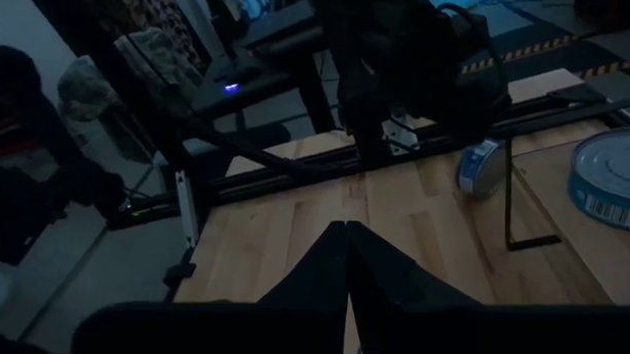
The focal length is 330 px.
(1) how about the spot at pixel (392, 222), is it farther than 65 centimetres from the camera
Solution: nope
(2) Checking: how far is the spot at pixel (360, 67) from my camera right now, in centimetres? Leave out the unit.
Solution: 53.4
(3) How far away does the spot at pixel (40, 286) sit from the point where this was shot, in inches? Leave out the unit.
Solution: 83.1
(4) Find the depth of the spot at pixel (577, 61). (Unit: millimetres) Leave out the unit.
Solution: 2095
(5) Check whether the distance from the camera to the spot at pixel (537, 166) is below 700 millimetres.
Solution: yep
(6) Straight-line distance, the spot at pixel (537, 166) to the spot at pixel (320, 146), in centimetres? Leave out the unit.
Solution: 47.1
